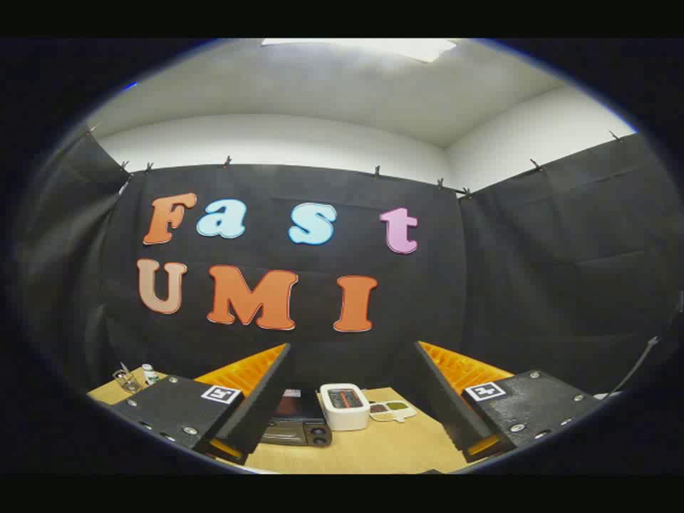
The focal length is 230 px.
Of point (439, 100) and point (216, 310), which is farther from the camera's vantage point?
point (439, 100)

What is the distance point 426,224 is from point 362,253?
1.300ft

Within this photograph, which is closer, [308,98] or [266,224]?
[266,224]

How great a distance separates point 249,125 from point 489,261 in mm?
2052

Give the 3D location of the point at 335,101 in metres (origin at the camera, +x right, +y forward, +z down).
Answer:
(-0.070, 1.500, -1.464)

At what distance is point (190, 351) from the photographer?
2.650 feet

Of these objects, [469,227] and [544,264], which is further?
[469,227]

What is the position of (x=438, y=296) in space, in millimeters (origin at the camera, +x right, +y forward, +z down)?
(472, 1058, 220)

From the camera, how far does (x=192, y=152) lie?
135.5 cm

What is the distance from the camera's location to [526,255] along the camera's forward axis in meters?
0.839

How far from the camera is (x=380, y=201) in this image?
43.89 inches

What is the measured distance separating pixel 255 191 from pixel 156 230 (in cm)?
58.5

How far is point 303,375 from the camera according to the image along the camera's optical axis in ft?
2.847

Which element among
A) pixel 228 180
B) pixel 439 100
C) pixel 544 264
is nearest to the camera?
pixel 544 264

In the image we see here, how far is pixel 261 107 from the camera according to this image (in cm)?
152.5

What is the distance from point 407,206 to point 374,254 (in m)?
0.353

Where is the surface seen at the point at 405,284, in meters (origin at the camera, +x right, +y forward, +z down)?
(0.293, 1.038, 0.148)

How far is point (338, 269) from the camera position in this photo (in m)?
1.000

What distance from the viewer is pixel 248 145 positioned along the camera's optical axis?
1466mm

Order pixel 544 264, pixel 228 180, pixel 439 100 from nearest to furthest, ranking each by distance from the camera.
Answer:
pixel 544 264, pixel 228 180, pixel 439 100

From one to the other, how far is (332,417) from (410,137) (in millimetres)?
2312

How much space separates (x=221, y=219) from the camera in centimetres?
97.0

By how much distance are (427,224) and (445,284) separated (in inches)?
14.34
